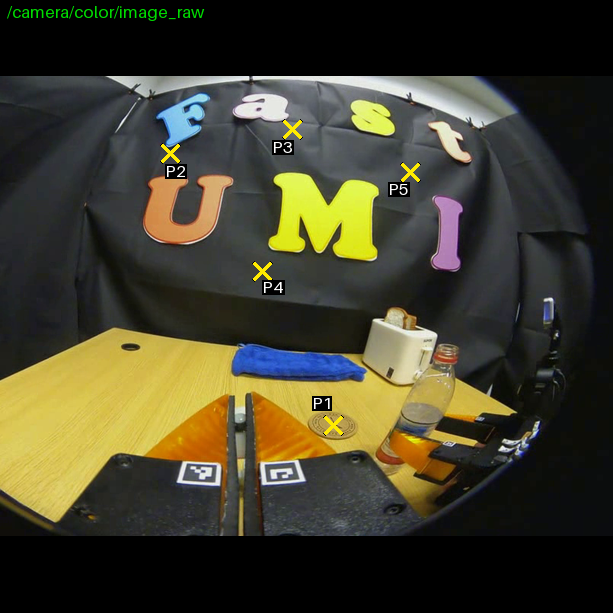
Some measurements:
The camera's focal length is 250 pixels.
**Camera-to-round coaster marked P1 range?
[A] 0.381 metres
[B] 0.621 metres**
A

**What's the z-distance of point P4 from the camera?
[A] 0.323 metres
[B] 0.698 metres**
B

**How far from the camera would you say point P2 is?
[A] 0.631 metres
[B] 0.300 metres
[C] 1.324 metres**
A

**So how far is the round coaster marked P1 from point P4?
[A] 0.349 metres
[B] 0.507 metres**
B

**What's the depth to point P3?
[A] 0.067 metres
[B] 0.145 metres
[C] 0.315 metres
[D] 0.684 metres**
D

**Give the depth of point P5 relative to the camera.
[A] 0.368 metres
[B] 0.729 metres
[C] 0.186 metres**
B

